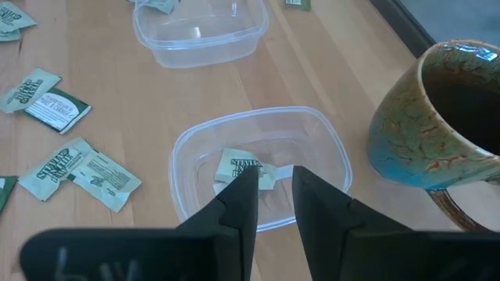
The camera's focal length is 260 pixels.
How far ahead of the fingertips is the green packet seen at (14, 19), measured along the gripper's pointing direction? 9.8 in.
Do I correct left or right to get aligned with the green packet seen at (14, 19)? Left.
left or right for the small green-white packet seen at (58, 109) Left.
In the wrist camera, up or down from the end effector centerline, how far is the green packet seen at (14, 19)? Up by 3.4 in.
How far must the end effector move forward until its tips are level with the small green-white packet seen at (58, 109)? 6.4 in.
